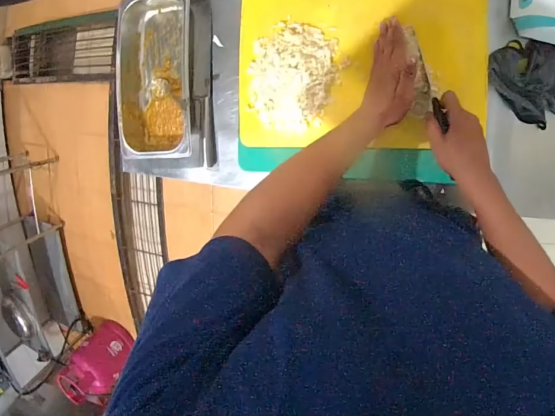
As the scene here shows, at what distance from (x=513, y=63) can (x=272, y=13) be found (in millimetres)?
437

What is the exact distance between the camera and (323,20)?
0.564m

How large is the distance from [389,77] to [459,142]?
0.473ft

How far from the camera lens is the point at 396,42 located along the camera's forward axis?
1.639ft

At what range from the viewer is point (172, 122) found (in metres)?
0.708

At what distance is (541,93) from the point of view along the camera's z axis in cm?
48.2

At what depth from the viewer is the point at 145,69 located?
70.2cm

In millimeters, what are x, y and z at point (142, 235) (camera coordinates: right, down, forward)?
(-724, 152, 1844)

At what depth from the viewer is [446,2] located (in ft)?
1.597

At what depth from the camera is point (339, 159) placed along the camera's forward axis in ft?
1.539

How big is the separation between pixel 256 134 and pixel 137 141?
26.6 centimetres

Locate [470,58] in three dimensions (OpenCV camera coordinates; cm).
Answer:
(30.8, -24.8, 50.1)

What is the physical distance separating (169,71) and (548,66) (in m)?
0.734

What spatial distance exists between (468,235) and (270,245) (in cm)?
23.8

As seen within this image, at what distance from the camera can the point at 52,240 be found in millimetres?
1920

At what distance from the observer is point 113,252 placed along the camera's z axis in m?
1.931

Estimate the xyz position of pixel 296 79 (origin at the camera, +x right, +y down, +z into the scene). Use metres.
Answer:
(0.025, -0.213, 0.585)
